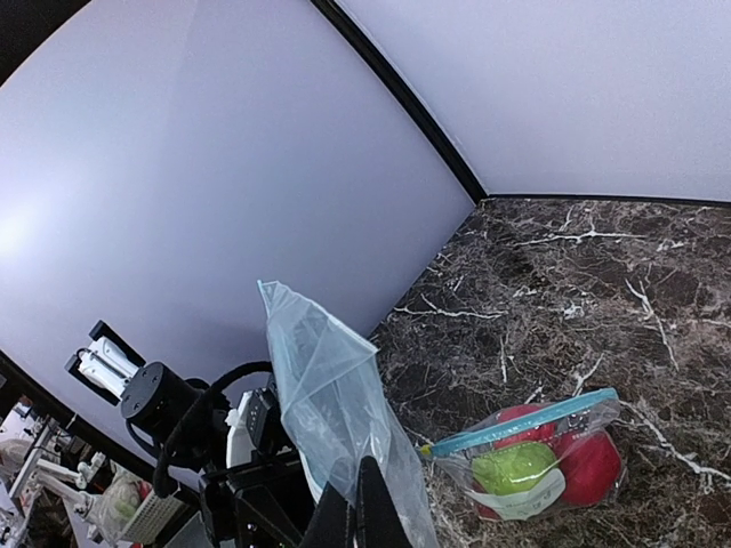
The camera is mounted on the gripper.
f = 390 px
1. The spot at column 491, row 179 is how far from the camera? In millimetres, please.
I'd estimate 882 millimetres.
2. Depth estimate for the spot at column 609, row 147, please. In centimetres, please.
Depth: 54.2 centimetres.
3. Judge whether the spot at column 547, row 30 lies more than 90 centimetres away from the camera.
nope
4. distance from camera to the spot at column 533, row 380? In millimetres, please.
The depth is 476 millimetres.
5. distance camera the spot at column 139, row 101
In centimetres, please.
About 61.8 centimetres.
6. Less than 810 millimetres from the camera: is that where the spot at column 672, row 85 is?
yep
